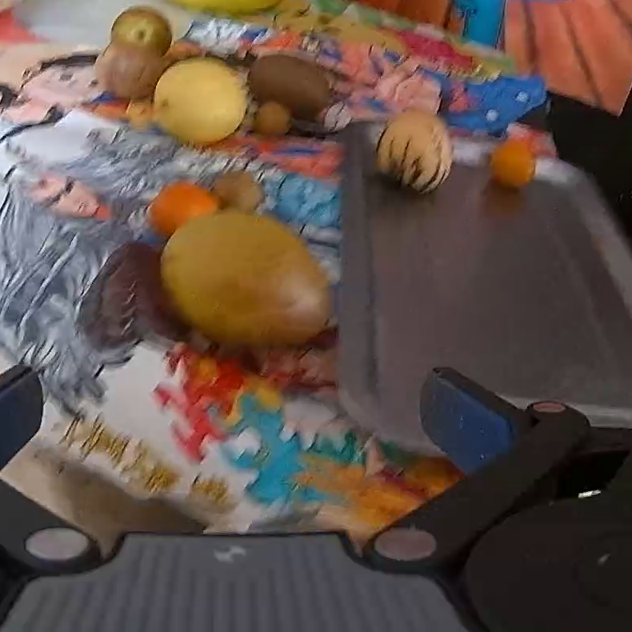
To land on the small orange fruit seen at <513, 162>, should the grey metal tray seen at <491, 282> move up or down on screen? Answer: Up.
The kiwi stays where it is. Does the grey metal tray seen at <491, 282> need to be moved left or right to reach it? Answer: Left.
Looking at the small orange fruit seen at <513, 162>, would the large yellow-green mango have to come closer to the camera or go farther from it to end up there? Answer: Farther.
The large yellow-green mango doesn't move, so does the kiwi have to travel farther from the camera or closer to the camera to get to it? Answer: Closer.
